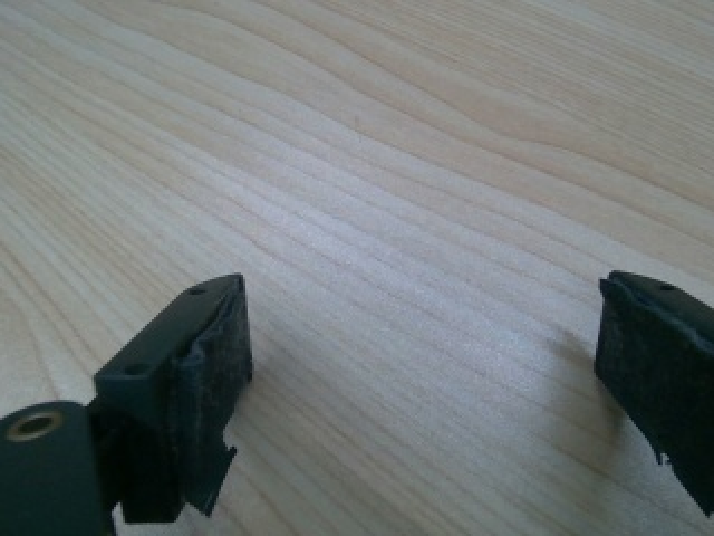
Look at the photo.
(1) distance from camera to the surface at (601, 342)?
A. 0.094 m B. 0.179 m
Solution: A
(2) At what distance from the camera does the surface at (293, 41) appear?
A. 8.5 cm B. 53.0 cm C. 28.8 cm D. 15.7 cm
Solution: D
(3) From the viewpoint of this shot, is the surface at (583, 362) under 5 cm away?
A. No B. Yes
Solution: A
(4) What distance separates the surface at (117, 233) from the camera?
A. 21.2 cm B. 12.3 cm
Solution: B
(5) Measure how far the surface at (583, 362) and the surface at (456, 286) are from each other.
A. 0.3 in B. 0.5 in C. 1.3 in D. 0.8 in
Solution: C
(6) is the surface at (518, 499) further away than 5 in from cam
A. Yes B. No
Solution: B
